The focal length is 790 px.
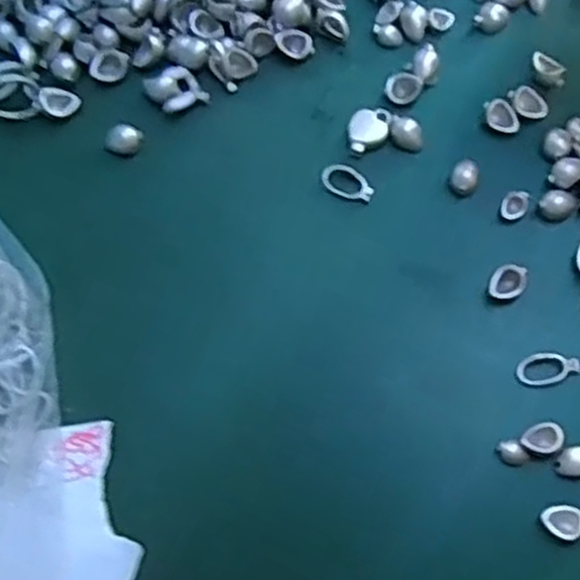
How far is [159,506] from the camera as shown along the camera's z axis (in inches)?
9.70

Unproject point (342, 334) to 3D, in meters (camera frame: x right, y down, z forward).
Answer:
(0.018, 0.015, 0.259)

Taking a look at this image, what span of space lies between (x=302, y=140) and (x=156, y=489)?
0.412 ft

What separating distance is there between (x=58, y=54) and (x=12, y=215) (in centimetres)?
5.9

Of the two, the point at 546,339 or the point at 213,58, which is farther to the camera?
the point at 213,58

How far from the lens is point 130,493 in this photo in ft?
0.81

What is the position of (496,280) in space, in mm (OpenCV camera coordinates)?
(67, -3, 251)

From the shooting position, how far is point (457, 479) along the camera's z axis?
24.2 centimetres

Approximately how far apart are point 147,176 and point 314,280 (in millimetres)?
67

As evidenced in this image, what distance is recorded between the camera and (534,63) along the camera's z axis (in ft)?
0.90

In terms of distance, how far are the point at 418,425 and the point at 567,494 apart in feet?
0.17

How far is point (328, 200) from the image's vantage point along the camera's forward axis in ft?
0.88

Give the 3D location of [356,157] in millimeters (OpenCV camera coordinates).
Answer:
(23, -45, 271)

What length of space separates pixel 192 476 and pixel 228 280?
0.212 ft

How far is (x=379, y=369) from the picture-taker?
255 mm

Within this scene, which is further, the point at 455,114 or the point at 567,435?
the point at 455,114

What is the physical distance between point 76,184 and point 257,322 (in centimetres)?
7.9

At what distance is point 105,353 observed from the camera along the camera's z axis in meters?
0.26

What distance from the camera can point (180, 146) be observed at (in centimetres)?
27.6

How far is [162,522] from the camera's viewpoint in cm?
24.5
